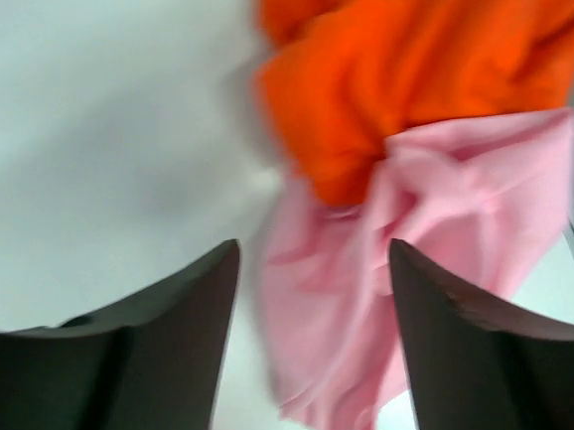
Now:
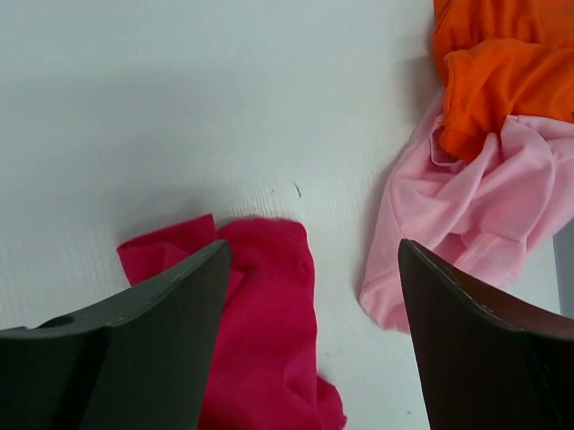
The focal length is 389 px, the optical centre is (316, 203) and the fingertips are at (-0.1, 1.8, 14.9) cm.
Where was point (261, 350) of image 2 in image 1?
out of view
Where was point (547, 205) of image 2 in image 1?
[495, 262]
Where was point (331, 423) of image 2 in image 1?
out of view
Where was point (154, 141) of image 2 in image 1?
out of view
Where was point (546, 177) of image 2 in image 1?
[477, 228]
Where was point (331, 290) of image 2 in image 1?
[237, 418]
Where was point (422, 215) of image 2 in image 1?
[309, 324]
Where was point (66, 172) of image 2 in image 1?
out of view
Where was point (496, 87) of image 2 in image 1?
[357, 97]
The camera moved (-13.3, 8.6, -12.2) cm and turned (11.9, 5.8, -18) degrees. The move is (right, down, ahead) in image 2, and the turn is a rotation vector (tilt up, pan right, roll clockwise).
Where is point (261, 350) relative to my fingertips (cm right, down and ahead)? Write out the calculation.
Same point in image 1: out of view, so can't triangulate
Depth ~ 25.2 cm
Right of the camera = (x - centre x) * depth / focal length = (261 - 316) * 25.2 / 389 = -3.6 cm
Down from the camera = (y - centre y) * depth / focal length = (350 - 203) * 25.2 / 389 = 9.5 cm
From the fingertips = (right, down, depth) - fingertips = (-3.6, 9.5, 25.2) - (-0.1, 1.8, 14.9) = (-3.5, 7.7, 10.3) cm
If I closed now, would that point be between the fingertips? no
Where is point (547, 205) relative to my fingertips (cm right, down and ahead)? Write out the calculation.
Same point in image 1: (495, 262)
Lens distortion: small
Corrected for the turn = (495, 262) rotated by (-11.9, -5.8, 18) degrees = (420, 393)
Parallax in y = 393 - 205 = 188 px
Pixels from centre = 393 - 203 = 190 px
Depth = (focal length * move down - pixels from centre * move ahead) / parallax = (389 * 8.6 - 190 * (-12.2)) / 188 = (3345.4 - (-2318)) / 188 = 5663.4 / 188 = 30.1 cm
Right of the camera ~ 18.1 cm
Down from the camera ~ 0.1 cm
From the fingertips = (right, down, depth) - fingertips = (18.1, 0.1, 30.1) - (-0.1, 1.8, 14.9) = (18.2, -1.7, 15.2) cm
If I closed now, would that point be between the fingertips? no
